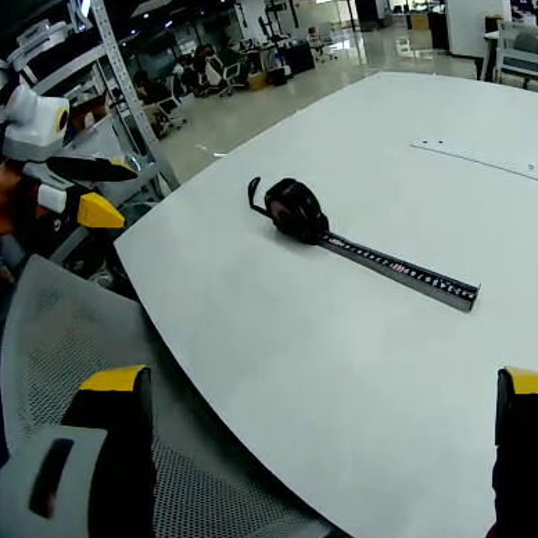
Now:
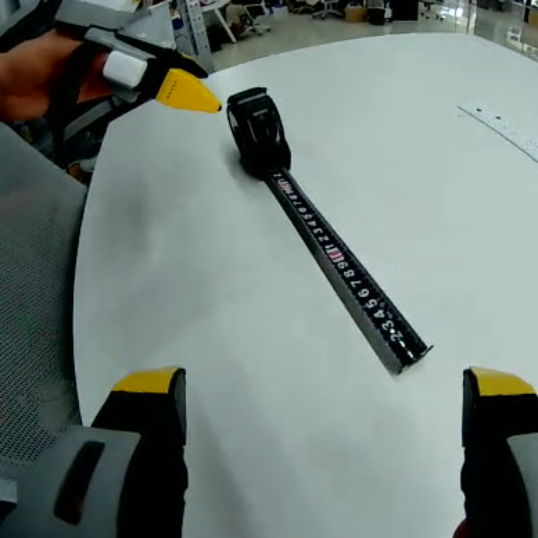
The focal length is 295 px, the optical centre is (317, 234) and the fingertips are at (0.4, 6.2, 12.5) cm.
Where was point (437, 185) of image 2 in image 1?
[428, 206]
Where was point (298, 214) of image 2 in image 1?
[359, 255]
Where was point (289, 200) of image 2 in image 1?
[346, 250]
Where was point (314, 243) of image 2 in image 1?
[381, 268]
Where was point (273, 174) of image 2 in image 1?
[322, 237]
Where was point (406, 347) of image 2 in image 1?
[468, 292]
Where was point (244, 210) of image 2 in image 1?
[316, 268]
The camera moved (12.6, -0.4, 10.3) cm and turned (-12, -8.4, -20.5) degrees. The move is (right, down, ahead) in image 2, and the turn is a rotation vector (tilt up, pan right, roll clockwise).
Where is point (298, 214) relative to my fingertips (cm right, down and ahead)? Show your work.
In image 1: (359, 255)
Lens distortion: small
With the camera's turn undone = (359, 255) rotated by (12, 8.4, 20.5) degrees = (404, 216)
Parallax in x = 404 - 298 = 106 px
Pixels from centre = 404 - 317 = 87 px
Depth = (focal length × move right - pixels from centre × move ahead) / parallax = (295 × 12.6 - 87 × 10.3) / 106 = (3717 - 896.1) / 106 = 2820.9 / 106 = 26.6 cm
Right of the camera = (x - centre x) × depth / focal length = (298 - 317) × 26.6 / 295 = -1.7 cm
Down from the camera = (y - centre y) × depth / focal length = (214 - 234) × 26.6 / 295 = -1.8 cm
From the fingertips = (right, down, depth) - fingertips = (-1.7, -1.8, 26.6) - (0.4, 6.2, 12.5) = (-2.1, -8.0, 14.1) cm
If I closed now, would that point be between the fingertips? no
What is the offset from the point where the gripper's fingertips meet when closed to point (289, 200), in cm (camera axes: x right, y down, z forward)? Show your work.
In image 1: (346, 250)
Lens distortion: small
With the camera's turn undone = (346, 250) rotated by (12, 8.4, 20.5) degrees = (394, 206)
Parallax in x = 394 - 289 = 105 px
Pixels from centre = 394 - 317 = 77 px
Depth = (focal length × move right - pixels from centre × move ahead) / parallax = (295 × 12.6 - 77 × 10.3) / 105 = (3717 - 793.1) / 105 = 2923.9 / 105 = 27.8 cm
Right of the camera = (x - centre x) × depth / focal length = (289 - 317) × 27.8 / 295 = -2.6 cm
Down from the camera = (y - centre y) × depth / focal length = (200 - 234) × 27.8 / 295 = -3.2 cm
From the fingertips = (right, down, depth) - fingertips = (-2.6, -3.2, 27.8) - (0.4, 6.2, 12.5) = (-3.0, -9.4, 15.3) cm
If I closed now, would that point be between the fingertips? no
